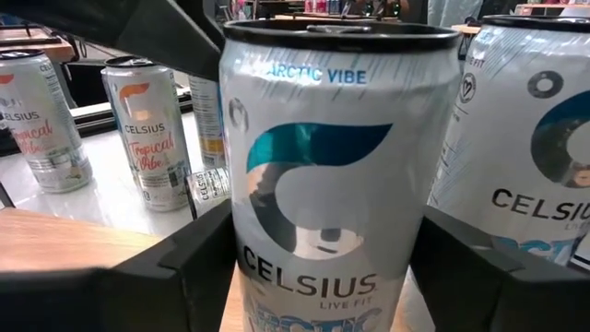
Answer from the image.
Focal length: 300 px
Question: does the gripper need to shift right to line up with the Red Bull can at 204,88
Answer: nope

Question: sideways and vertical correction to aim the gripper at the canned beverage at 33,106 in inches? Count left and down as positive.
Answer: (11.0, -0.2)

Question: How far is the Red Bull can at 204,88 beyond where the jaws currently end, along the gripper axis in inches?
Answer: 10.0

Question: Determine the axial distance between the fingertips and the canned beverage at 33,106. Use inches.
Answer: 8.2

